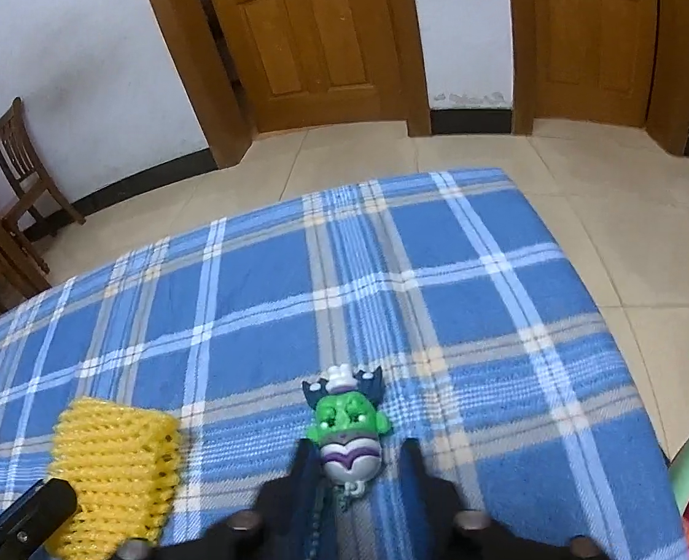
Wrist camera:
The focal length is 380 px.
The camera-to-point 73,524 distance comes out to 10.1 cm.
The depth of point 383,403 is 13.6 cm.
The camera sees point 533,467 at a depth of 10.6 cm.
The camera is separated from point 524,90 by 131.4 cm.
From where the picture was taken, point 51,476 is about 11.9 cm away.
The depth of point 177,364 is 17.3 cm.
